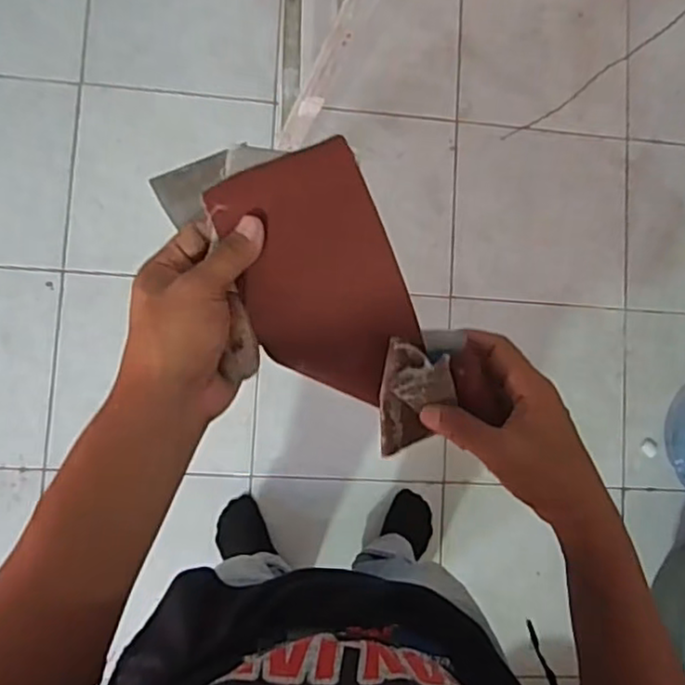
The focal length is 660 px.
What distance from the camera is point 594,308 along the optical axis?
141.8 centimetres

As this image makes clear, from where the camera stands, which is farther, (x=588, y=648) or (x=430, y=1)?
(x=430, y=1)

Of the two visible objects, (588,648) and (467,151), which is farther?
(467,151)

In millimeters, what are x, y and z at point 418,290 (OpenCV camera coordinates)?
(176, -108, 1454)

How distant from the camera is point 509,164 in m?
1.51

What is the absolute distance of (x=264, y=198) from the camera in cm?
42.9

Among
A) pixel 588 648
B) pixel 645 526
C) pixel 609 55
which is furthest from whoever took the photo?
pixel 609 55

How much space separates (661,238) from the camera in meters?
1.50

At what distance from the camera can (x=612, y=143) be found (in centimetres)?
152.4

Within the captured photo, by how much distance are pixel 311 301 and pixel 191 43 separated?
1.33 metres

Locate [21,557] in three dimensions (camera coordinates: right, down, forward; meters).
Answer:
(-0.167, 0.115, 0.361)

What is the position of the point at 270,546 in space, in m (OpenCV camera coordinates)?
(-0.138, 0.418, 1.333)

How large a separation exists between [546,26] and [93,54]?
1.02 m

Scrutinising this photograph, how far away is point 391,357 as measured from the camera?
0.43 metres

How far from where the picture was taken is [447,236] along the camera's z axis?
148.7cm

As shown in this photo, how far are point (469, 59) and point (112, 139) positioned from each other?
2.671 feet

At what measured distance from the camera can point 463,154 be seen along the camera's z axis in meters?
1.51

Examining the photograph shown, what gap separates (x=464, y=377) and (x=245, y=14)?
4.486ft

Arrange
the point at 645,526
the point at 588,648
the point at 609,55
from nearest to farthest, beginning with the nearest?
the point at 588,648
the point at 645,526
the point at 609,55

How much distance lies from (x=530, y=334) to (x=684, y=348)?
405 mm

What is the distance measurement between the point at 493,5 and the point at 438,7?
141 mm

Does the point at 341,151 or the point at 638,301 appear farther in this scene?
the point at 638,301

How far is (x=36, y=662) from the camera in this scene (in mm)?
346
